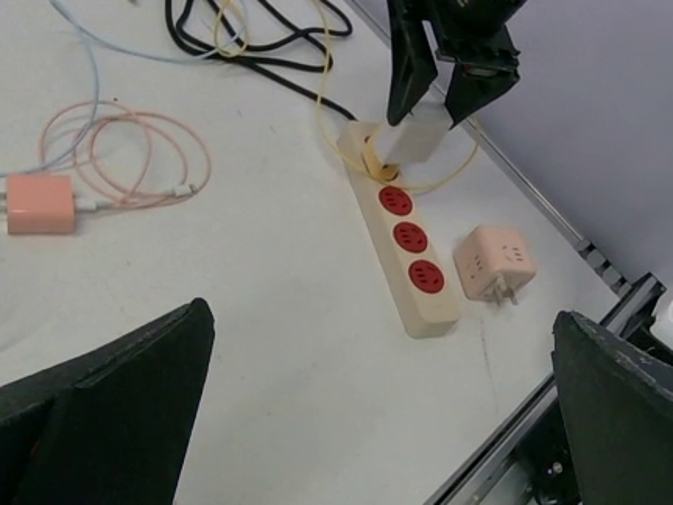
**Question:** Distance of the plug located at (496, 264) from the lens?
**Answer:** Approx. 58.9 cm.

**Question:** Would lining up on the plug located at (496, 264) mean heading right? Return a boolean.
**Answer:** True

